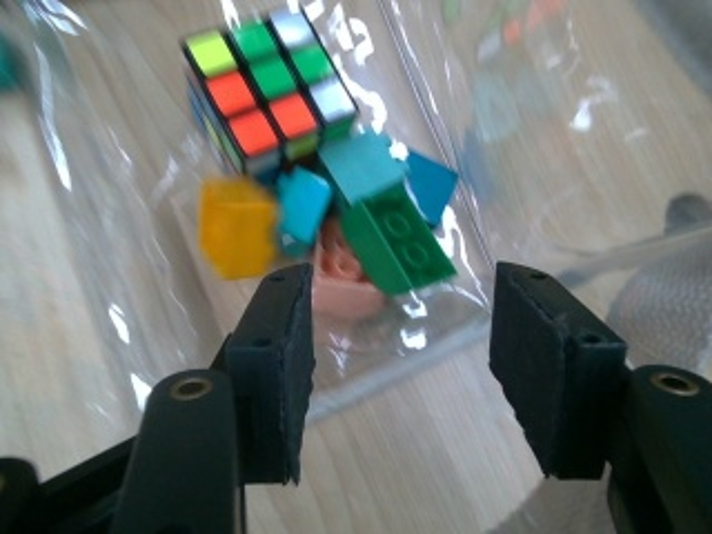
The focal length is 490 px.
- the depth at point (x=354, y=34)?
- 0.278 metres
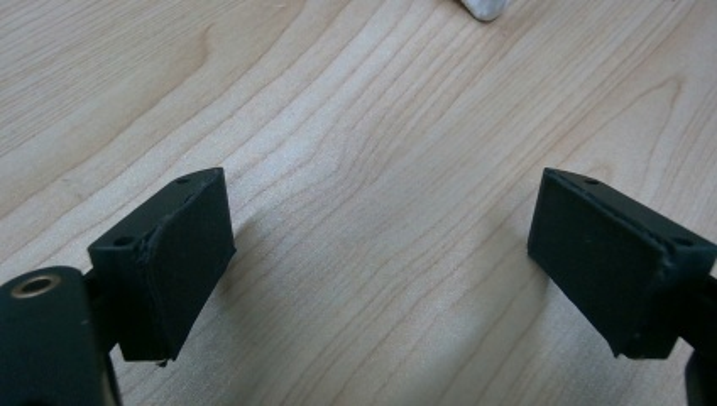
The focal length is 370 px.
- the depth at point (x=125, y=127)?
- 0.114 metres
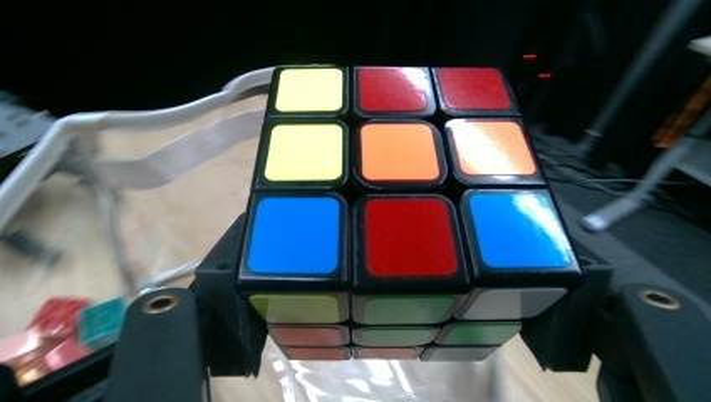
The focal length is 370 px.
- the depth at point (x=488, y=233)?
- 0.065 metres
